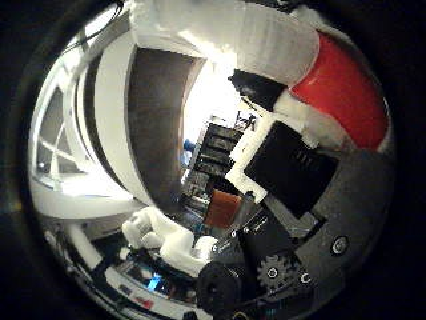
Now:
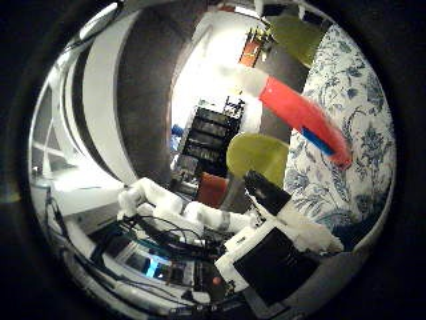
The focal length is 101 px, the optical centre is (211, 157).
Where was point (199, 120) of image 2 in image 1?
[210, 136]
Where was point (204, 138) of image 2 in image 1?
[215, 153]
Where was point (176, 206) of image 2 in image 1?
[186, 243]
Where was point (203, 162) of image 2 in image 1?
[214, 178]
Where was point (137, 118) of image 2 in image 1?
[149, 133]
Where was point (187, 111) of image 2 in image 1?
[198, 128]
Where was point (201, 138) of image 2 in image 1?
[212, 153]
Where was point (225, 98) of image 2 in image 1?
[236, 113]
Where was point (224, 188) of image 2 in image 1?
[236, 206]
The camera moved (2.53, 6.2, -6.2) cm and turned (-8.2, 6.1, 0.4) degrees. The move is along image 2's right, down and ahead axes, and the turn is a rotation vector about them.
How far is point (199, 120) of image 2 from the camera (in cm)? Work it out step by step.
Same point in image 1: (210, 136)
Lens distortion: small
Corrected for the turn = (210, 136) rotated by (8.2, -6.1, -0.4) degrees = (199, 120)
Disparity in x = 199 - 199 = 0 px, too small to triangulate
Depth ~ 367.1 cm
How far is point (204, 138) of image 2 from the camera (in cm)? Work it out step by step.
Same point in image 1: (215, 153)
Lens distortion: small
Corrected for the turn = (215, 153) rotated by (8.2, -6.1, -0.4) degrees = (204, 138)
Disparity in x = 204 - 204 = 0 px, too small to triangulate
Depth ~ 373.5 cm
